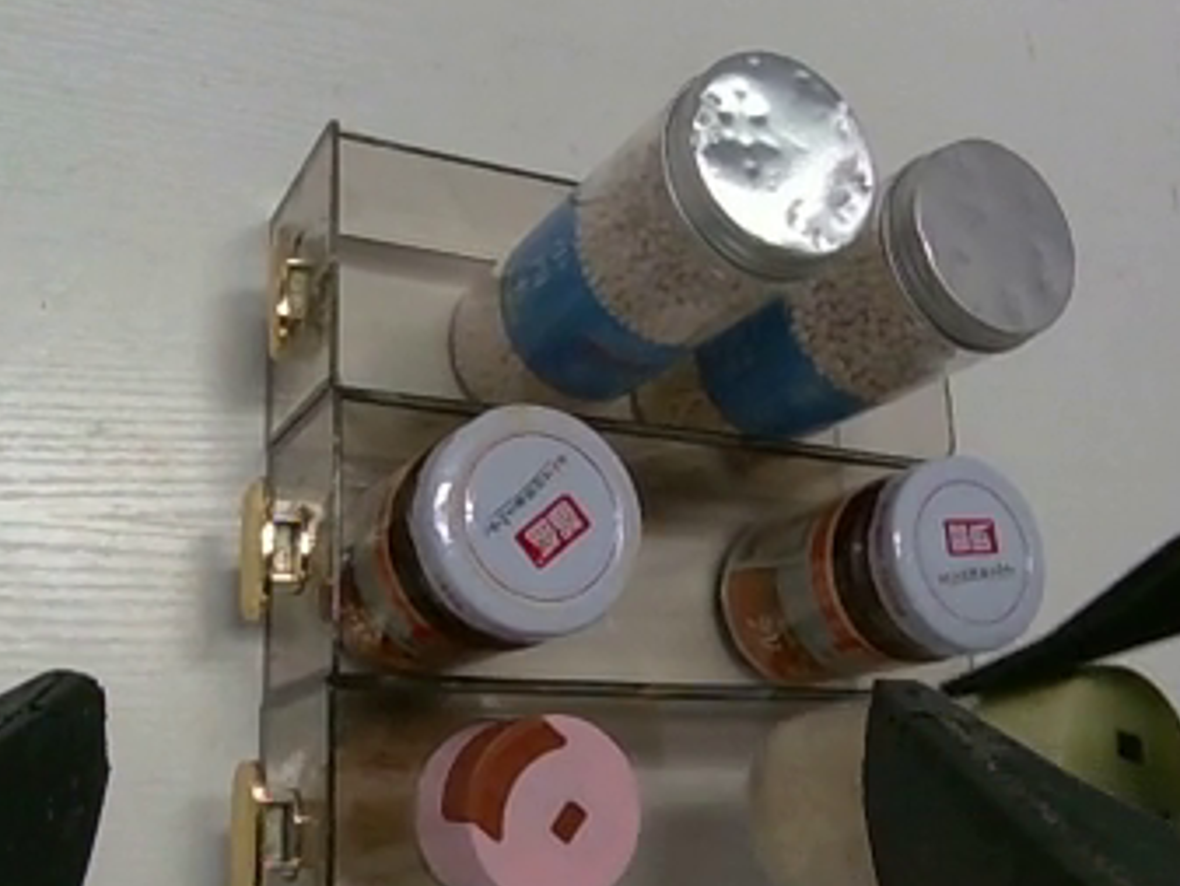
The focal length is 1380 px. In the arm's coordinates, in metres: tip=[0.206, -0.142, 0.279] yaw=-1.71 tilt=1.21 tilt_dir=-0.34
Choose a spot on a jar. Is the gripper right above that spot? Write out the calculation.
Jar: at (737, 190)
Spot straight below the gripper: (58, 841)
Offset right in the image: about 0.119 m
Offset up in the image: about 0.151 m
Image right, in the arm's axes = (cos(yaw), sin(yaw)) = (cos(-1.71), sin(-1.71)) = (-0.139, -0.990)
Image up, in the arm's axes = (-sin(yaw), cos(yaw)) = (0.990, -0.139)
Move = offset right * image right + offset up * image up = 0.119 * (-0.139, -0.990) + 0.151 * (0.990, -0.139) = (0.133, -0.139) m
Goal = tip + move = (0.206, -0.142) + (0.133, -0.139) = (0.339, -0.281) m
Length of the move = sqrt(0.133^2 + (-0.139)^2) = 0.192 m
Lined up (within 0.02 m)? 0.192 >= 0.02, so no
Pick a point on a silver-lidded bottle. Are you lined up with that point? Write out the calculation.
Silver-lidded bottle: at (961, 274)
Spot straight below the gripper: (58, 841)
Offset right in the image: about 0.190 m
Offset up in the image: about 0.144 m
Image right, in the arm's axes = (cos(yaw), sin(yaw)) = (cos(-1.71), sin(-1.71)) = (-0.139, -0.990)
Image up, in the arm's axes = (-sin(yaw), cos(yaw)) = (0.990, -0.139)
Move = offset right * image right + offset up * image up = 0.190 * (-0.139, -0.990) + 0.144 * (0.990, -0.139) = (0.116, -0.208) m
Goal = tip + move = (0.206, -0.142) + (0.116, -0.208) = (0.322, -0.350) m
Length of the move = sqrt(0.116^2 + (-0.208)^2) = 0.238 m
Lined up (within 0.02 m)? 0.238 >= 0.02, so no
